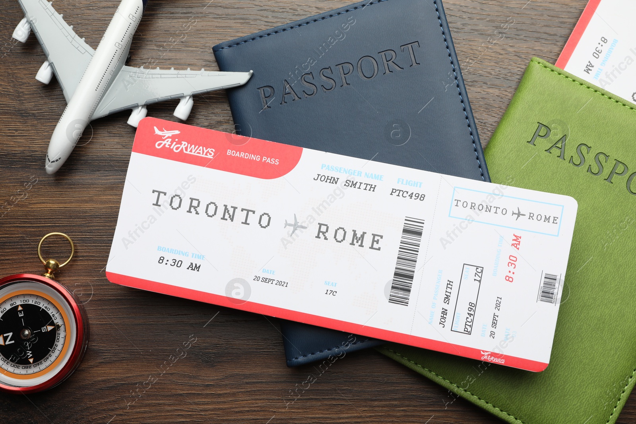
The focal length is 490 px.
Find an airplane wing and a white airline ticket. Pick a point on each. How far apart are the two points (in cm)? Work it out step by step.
Airplane wing: at (161, 86), depth ≈ 21.9 cm
White airline ticket: at (345, 241), depth ≈ 20.7 cm
Difference across the image ≈ 10.7 cm
Depth difference = 21.9 - 20.7 = 1.2 cm
Straight-line distance = √(difference across the image² + depth difference²) = √(10.7² + 1.2²) = 10.8 cm
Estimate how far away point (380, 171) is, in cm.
21.0
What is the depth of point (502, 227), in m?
0.206
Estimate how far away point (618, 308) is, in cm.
21.3
